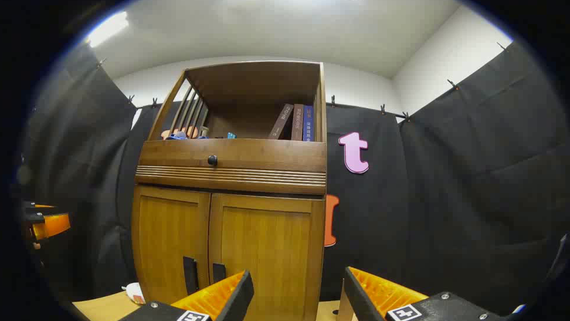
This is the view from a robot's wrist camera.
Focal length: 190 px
(1) Who's closer to the camera, the spot at 328,243 or the spot at 263,268?
Solution: the spot at 263,268
(2) I need to know if the spot at 322,88 is closer than 30 cm to the camera. True or false?
Solution: false
(3) Guess how far the spot at 275,269 is from the lens.
Solution: 38 cm
(4) Looking at this photo, what's the depth of the spot at 237,87?
Solution: 87 cm
(5) Work out how far the spot at 295,169 is from the camera's viewpoint.
Solution: 46 cm
(6) Distance of the spot at 202,122 from camera < 200 cm? True or false?
Solution: true
